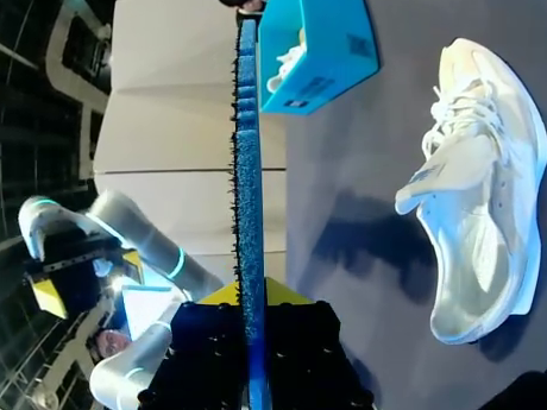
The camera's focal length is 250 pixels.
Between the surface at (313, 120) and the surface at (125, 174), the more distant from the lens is the surface at (125, 174).
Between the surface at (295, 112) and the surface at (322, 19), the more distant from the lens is the surface at (295, 112).
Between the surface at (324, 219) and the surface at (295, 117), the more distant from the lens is the surface at (295, 117).
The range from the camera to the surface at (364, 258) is 46.3 centimetres.
